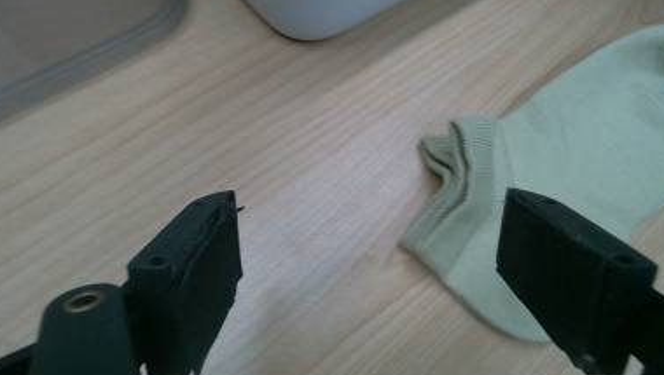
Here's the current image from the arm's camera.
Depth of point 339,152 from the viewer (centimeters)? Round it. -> 18
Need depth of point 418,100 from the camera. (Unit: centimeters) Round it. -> 20
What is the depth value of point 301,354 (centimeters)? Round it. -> 14
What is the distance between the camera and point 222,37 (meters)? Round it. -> 0.21
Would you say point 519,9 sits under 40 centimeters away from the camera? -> Yes
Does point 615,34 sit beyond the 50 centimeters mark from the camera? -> No
